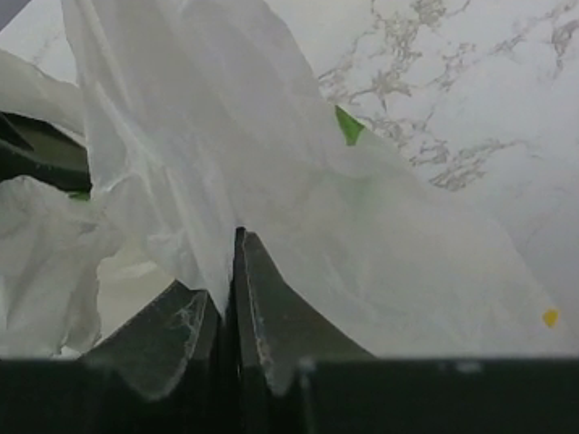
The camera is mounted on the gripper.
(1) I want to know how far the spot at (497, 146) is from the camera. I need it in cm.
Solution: It's roughly 41.9 centimeters from the lens.
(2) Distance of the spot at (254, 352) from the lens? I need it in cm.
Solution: Roughly 8.3 centimeters from the viewpoint.
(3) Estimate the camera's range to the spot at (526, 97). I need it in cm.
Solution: The camera is 42.5 centimeters from the spot at (526, 97).
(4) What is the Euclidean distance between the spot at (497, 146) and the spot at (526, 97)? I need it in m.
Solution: Estimated: 0.040 meters.
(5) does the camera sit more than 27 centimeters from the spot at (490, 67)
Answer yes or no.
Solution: yes
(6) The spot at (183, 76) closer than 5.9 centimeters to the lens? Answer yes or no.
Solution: no
